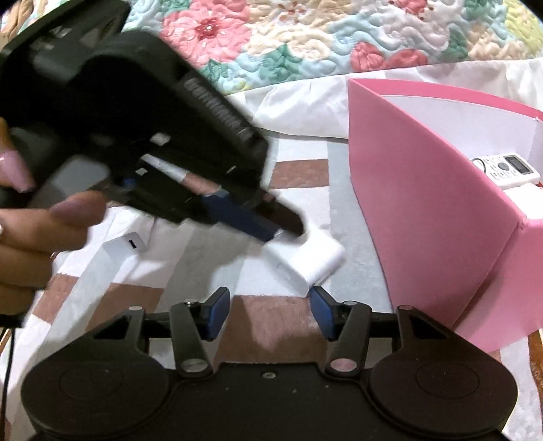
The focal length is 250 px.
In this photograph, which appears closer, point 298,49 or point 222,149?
point 222,149

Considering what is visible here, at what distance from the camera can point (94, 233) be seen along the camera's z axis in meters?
0.295

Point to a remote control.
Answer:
(502, 168)

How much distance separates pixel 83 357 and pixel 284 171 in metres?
0.287

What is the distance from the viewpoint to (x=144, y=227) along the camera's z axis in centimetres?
24.5

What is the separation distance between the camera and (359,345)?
65mm

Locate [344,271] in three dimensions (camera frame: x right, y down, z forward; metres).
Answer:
(0.056, 0.027, 0.178)

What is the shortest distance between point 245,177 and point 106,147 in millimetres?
64

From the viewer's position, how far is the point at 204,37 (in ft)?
0.967

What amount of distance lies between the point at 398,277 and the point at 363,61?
27.8 cm

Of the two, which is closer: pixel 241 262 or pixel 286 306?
pixel 286 306

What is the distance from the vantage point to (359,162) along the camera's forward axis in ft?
0.661

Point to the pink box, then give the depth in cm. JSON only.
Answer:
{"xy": [438, 210], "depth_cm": 7.6}

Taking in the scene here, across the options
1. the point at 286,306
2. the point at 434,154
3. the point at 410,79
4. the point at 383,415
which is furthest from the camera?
the point at 410,79

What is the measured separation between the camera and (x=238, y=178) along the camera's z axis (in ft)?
0.355

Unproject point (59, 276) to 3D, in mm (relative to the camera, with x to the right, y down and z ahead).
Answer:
(-271, 54, 241)

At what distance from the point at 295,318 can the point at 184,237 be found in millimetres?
144

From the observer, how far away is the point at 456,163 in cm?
5.8

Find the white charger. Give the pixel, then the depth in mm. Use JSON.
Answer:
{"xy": [305, 261], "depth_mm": 156}

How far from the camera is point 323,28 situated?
0.790ft
